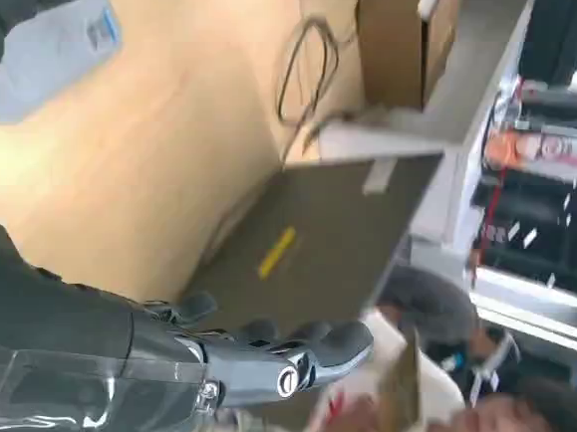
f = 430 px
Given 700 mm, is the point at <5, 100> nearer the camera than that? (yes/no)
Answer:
yes
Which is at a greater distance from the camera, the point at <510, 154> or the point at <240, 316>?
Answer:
The point at <510, 154>.
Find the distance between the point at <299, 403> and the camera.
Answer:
Close to 337 mm.
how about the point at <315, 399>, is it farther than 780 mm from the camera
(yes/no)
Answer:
no
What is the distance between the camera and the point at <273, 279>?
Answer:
I'd estimate 477 mm.
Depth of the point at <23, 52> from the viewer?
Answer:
Maybe 282 mm.
